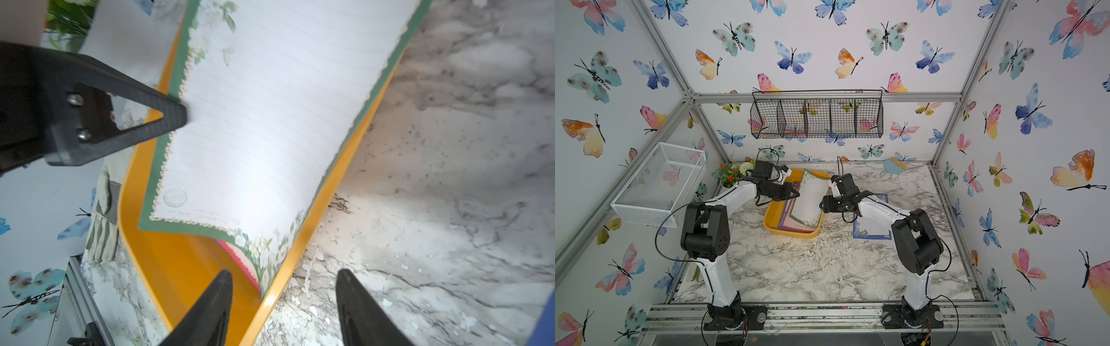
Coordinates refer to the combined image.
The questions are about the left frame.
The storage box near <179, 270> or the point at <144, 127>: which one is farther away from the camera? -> The storage box near <179, 270>.
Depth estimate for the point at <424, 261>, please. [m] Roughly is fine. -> ~0.15 m.
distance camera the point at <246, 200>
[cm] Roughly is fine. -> ~17 cm.
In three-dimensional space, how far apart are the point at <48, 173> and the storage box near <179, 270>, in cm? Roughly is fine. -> ~47 cm.
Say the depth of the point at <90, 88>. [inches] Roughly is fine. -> ~4 in.
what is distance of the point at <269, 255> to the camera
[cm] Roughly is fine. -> ~16 cm.
